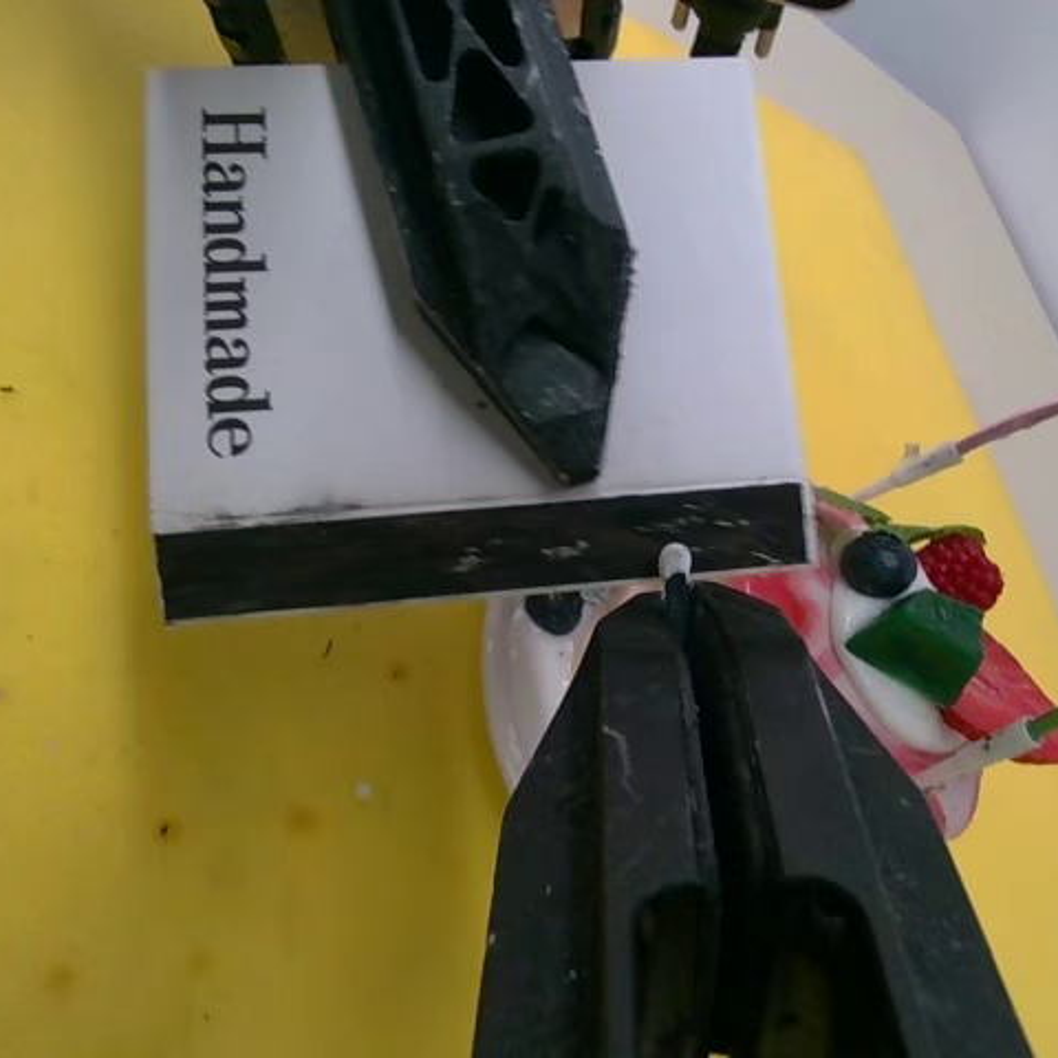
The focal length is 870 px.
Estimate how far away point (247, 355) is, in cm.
10.8
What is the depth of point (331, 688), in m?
0.175
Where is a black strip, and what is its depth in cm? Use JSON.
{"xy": [587, 541], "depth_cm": 10.8}
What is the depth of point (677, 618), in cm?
9.5
